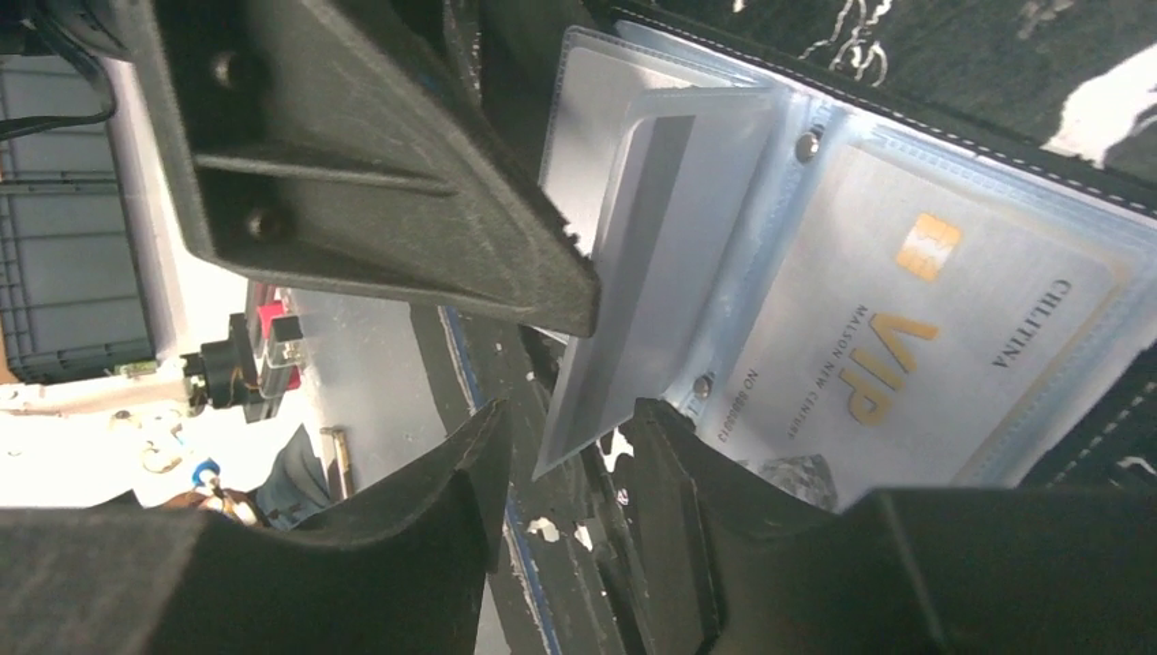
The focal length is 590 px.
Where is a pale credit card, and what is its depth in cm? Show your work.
Pixel: (933, 303)
Opposite edges: (773, 281), (1022, 407)
Size in the image = √((1022 - 773)² + (407 - 281)²) = 279 px
True size ≈ 5.8 cm
Distance from the camera = focal length × true size / size in the image = 590 × 5.8 / 279 = 12.3 cm
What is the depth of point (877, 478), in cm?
13.5
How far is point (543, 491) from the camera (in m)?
0.280
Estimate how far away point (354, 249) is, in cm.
12.3
